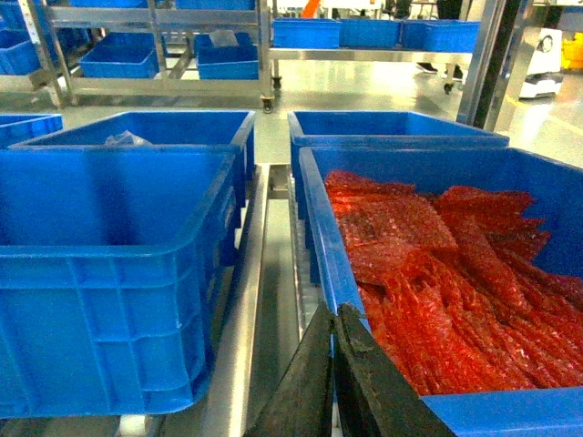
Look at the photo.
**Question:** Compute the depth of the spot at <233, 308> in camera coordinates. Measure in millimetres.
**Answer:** 434 mm

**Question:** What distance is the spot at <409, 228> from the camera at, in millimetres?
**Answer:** 455 mm

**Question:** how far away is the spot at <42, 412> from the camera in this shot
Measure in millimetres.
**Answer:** 302 mm

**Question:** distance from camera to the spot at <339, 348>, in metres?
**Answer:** 0.085 m

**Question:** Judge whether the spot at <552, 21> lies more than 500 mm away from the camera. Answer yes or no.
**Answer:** yes

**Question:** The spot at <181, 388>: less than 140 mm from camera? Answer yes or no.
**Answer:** no

